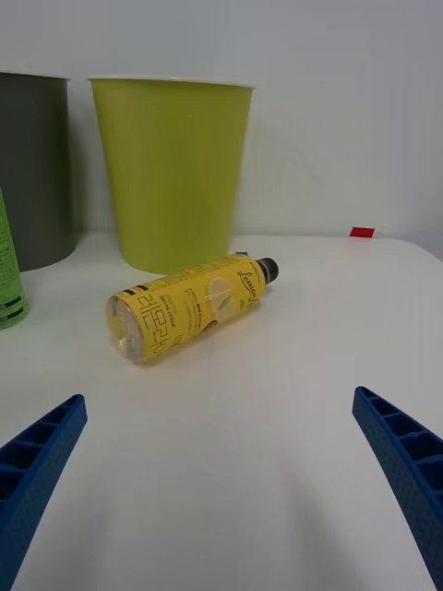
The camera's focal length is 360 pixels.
Give the depth of the spot at pixel column 320, row 40 relative to the camera. [centimetres] A rough figure will do.
Estimated at 51 cm.
Find the light green bin and give the pixel.
column 173, row 171
At what distance from the camera does the spot at pixel column 187, row 42 appear? [centimetres] A rough figure will do.
That's 50 cm.
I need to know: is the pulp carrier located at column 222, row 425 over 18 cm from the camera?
There isn't a pulp carrier in this view.
Find a yellow bottle and give the pixel.
column 188, row 307
